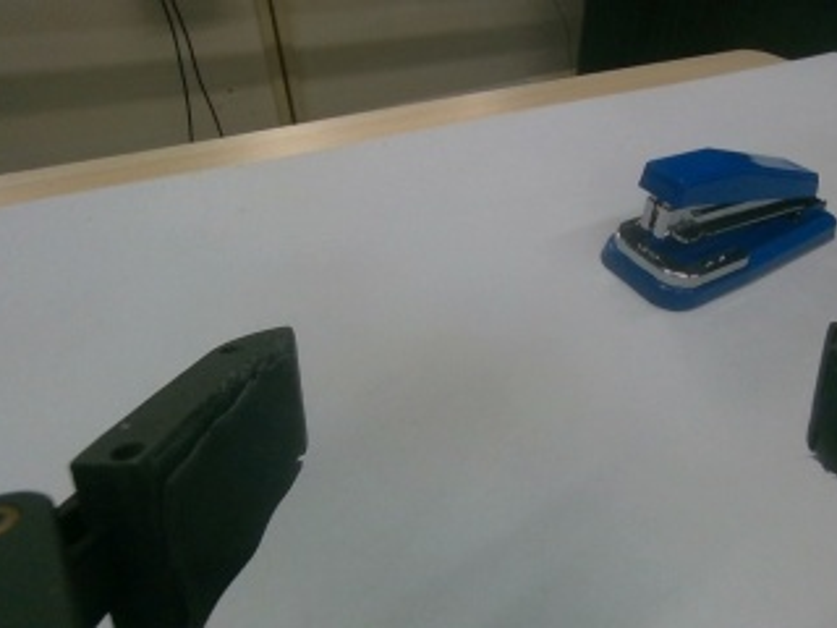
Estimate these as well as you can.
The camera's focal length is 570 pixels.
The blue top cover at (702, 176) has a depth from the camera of 24 centimetres.
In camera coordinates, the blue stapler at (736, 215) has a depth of 27 centimetres.
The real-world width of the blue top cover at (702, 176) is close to 2 centimetres.
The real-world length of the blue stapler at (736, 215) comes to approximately 11 centimetres.
